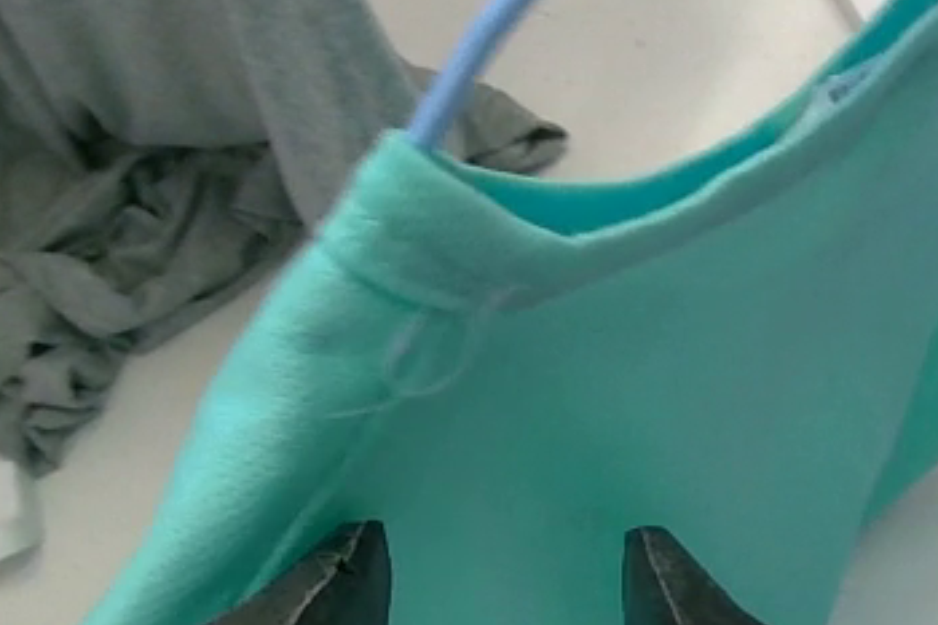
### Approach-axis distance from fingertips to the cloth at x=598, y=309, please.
3.3 cm.

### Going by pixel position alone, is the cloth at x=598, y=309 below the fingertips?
No.

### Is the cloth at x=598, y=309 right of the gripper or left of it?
Right.

